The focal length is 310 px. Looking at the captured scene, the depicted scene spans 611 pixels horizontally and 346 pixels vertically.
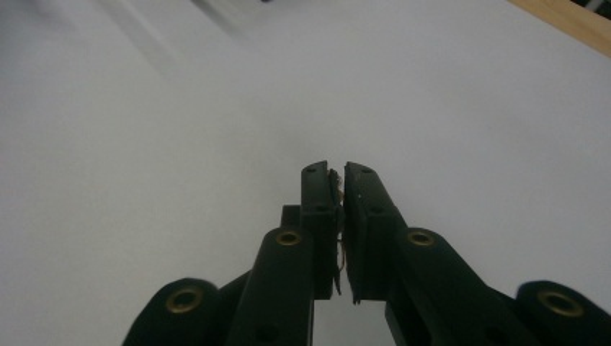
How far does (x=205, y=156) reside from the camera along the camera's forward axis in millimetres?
207

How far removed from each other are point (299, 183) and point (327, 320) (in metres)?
0.081

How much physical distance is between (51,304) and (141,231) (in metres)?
0.054

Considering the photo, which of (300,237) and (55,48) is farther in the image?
(55,48)

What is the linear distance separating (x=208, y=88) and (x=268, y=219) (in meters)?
0.116

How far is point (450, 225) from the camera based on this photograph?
19.0 centimetres

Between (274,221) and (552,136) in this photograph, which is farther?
(552,136)

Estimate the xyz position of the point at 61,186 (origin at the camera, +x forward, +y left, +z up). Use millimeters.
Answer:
(193, 151, -8)

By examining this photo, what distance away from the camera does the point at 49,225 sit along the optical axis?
0.593 ft

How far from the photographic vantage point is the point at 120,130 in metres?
0.214

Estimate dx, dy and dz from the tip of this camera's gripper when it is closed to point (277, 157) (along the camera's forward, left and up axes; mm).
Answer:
(97, 27, 19)

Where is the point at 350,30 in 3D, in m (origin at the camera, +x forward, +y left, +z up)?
(0.276, -0.041, 0.126)

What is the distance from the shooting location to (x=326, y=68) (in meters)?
0.251

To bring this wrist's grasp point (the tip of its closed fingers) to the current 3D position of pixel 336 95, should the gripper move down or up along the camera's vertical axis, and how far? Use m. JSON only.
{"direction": "up", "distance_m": 0.067}

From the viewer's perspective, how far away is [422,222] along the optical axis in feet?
0.626

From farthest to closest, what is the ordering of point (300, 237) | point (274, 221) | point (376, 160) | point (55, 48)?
point (55, 48) → point (376, 160) → point (274, 221) → point (300, 237)

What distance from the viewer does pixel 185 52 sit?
9.99 inches

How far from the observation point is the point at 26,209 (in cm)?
18.5

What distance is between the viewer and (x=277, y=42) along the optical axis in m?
0.264

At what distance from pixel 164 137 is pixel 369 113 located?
146 millimetres

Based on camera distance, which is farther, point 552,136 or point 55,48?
point 55,48

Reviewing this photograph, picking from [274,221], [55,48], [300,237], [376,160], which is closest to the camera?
[300,237]

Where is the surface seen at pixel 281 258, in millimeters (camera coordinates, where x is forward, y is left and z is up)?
(68, 5, -18)

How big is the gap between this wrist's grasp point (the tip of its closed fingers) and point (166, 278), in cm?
11.2

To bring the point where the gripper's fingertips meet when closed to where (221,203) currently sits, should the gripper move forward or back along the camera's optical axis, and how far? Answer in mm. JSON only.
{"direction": "forward", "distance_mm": 79}

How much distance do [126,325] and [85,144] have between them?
122mm

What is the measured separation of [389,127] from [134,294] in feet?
0.624
